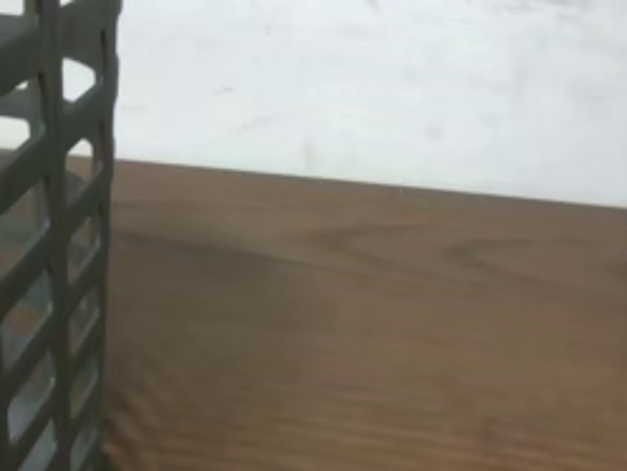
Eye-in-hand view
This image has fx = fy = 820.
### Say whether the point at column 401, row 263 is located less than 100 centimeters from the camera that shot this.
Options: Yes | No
Yes

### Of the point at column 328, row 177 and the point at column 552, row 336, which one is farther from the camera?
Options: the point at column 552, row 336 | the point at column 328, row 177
the point at column 328, row 177

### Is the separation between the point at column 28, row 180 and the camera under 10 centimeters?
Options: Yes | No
No

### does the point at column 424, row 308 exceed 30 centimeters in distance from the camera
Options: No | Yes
Yes

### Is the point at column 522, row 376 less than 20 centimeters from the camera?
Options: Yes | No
No

